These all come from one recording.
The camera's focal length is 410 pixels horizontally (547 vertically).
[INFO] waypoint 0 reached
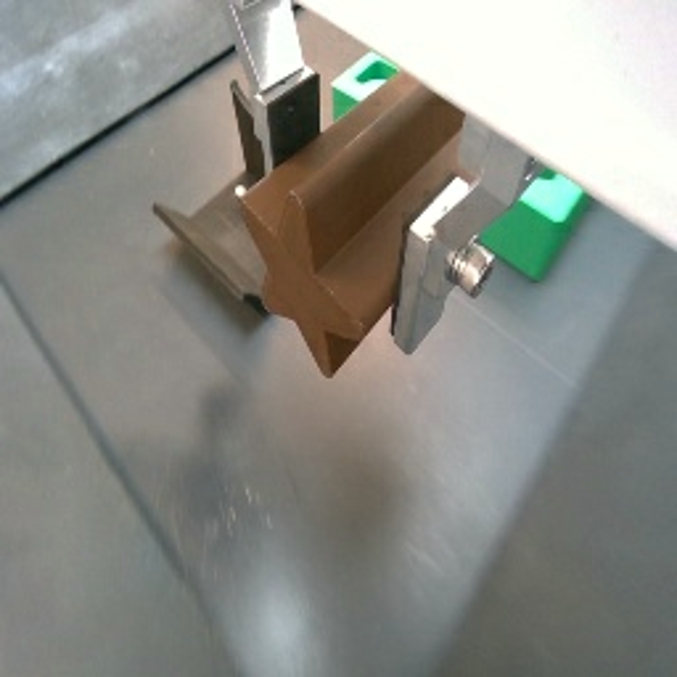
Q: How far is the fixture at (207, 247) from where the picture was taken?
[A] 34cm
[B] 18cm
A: A
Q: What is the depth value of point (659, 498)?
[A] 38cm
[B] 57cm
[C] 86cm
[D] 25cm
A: D
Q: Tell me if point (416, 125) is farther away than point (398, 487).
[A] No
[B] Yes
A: A
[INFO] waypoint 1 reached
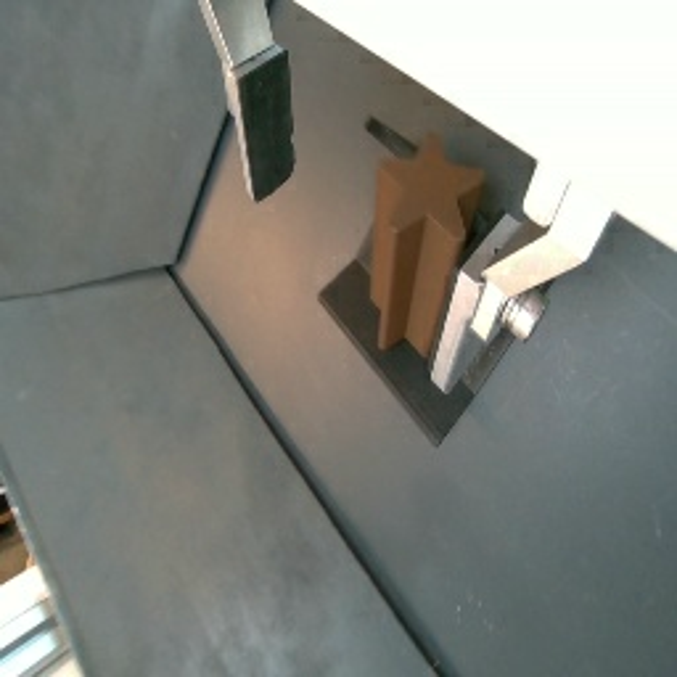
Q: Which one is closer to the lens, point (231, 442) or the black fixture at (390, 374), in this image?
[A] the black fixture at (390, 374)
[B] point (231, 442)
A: A
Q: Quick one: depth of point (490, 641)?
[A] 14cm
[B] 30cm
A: B
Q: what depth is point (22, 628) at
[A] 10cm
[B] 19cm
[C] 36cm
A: C
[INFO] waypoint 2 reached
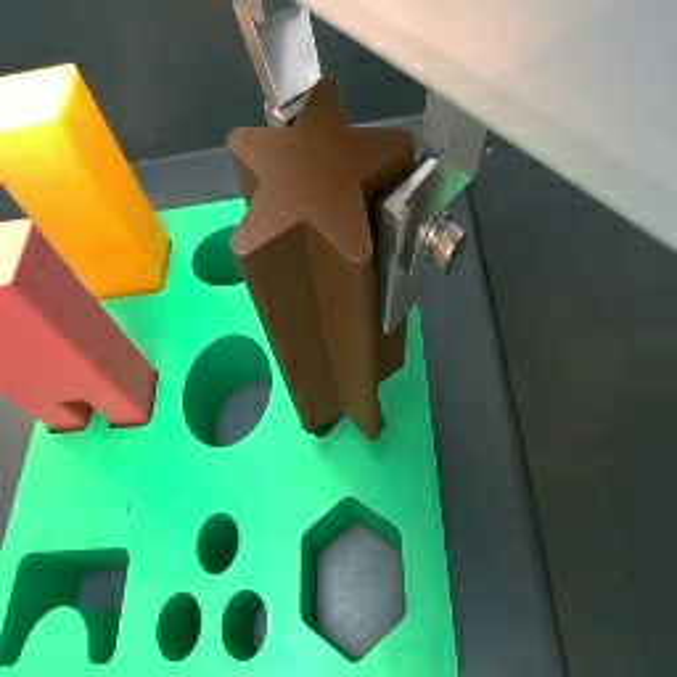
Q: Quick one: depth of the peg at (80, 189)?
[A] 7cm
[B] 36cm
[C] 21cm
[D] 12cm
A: C
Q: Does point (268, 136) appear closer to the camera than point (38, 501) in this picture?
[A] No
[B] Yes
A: B
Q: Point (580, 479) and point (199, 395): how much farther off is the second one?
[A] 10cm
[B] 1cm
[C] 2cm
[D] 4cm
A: D
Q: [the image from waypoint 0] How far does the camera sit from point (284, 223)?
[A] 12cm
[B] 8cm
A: A
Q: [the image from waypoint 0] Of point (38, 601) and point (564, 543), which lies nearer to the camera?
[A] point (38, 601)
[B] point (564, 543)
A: A
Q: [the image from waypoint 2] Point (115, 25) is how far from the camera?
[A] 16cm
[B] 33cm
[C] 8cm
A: B
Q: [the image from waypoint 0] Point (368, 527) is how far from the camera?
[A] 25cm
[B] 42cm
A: A
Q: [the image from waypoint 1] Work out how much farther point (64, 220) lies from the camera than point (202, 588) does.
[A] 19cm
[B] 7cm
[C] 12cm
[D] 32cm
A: B
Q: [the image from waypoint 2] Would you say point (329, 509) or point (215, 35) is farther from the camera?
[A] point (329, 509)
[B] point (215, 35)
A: B
